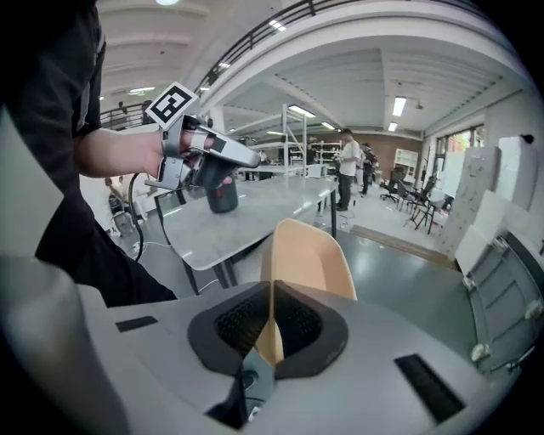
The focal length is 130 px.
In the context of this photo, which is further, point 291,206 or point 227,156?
point 291,206

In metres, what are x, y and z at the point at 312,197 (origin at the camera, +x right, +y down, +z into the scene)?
(0.199, -0.115, 0.640)

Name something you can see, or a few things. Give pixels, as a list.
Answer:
- container [305, 254]

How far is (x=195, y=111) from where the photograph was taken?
2.722 m

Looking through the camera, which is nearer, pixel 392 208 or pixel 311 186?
pixel 311 186

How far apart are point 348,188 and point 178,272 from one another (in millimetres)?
3222

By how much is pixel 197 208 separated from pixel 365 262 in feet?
4.807

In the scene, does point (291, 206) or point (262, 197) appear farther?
point (262, 197)

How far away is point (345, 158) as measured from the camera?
86.33 inches

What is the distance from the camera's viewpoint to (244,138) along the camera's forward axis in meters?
2.300

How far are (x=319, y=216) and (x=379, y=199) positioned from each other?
2499mm

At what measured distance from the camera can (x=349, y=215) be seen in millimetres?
2503

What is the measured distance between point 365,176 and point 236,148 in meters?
4.456

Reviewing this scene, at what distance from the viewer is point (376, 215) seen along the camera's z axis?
7.896 ft

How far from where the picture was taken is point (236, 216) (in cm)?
49.0

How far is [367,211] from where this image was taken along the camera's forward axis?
257.6 centimetres

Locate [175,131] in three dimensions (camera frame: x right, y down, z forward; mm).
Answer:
(-129, -117, 124)

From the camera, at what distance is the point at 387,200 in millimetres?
3172
